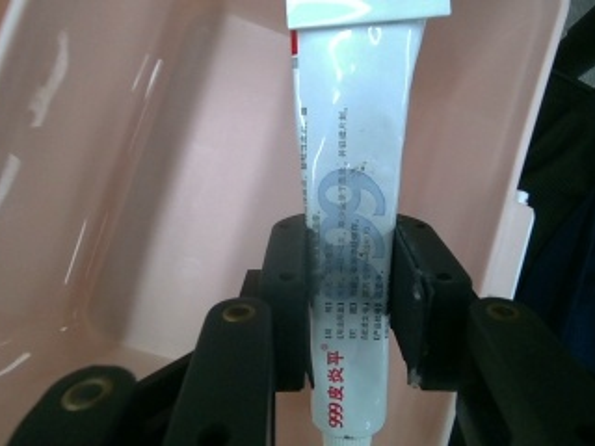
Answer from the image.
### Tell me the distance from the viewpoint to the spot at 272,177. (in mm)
About 243 millimeters.

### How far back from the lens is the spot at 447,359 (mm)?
About 78 millimeters.

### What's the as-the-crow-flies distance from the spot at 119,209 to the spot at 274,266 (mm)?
About 177 millimeters.

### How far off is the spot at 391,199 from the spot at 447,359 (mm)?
About 36 millimeters.

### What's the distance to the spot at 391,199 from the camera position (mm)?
About 93 millimeters.

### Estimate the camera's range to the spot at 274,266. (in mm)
About 82 millimeters.

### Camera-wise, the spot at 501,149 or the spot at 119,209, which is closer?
The spot at 501,149.

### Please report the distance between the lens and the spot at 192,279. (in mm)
About 237 millimeters.

